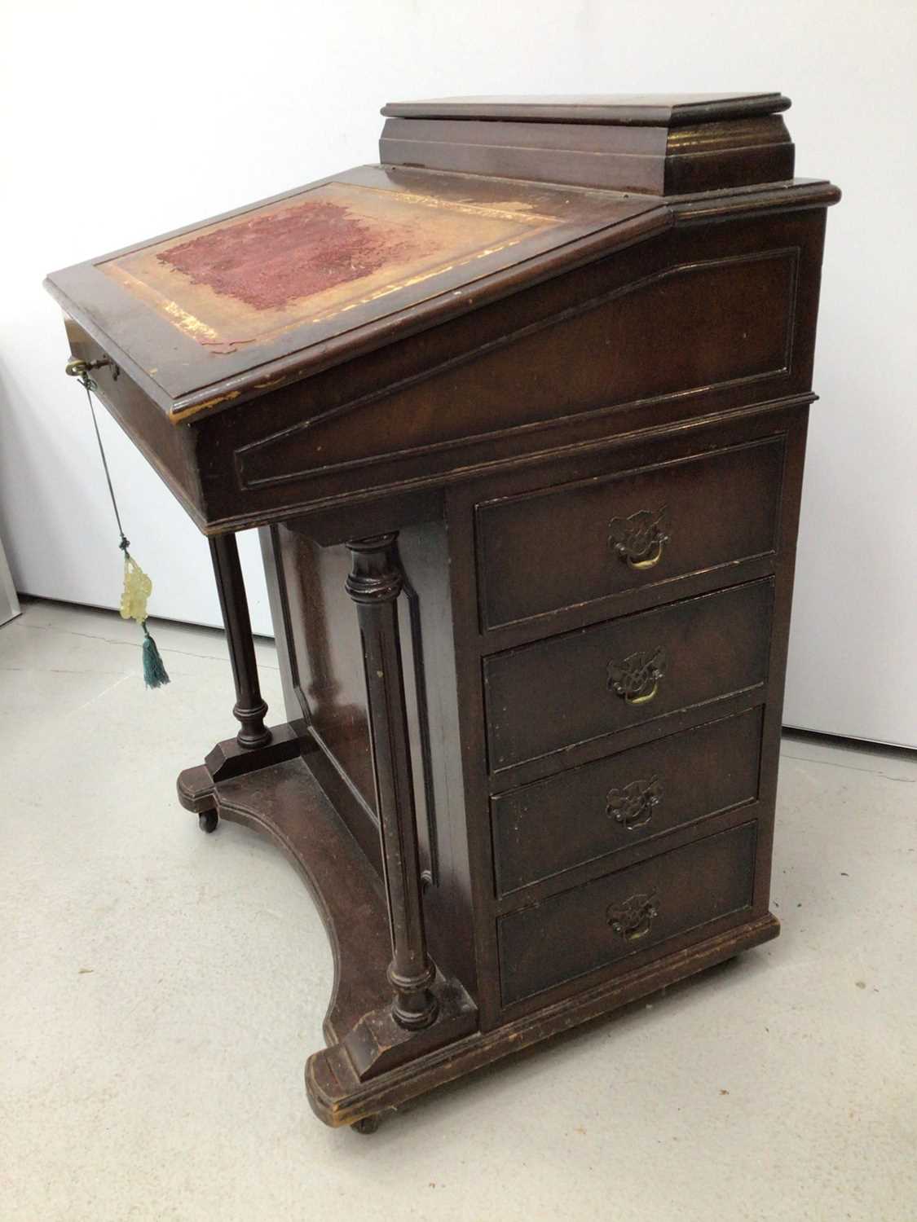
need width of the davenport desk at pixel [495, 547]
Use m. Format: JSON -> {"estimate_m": 0.46}
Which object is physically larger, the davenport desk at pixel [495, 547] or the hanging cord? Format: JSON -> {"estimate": "davenport desk"}
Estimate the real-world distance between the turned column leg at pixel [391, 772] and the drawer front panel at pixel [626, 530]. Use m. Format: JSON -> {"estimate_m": 0.27}
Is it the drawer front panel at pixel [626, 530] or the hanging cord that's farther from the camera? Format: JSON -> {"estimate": "hanging cord"}
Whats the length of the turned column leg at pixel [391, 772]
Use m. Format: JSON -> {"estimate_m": 0.39}
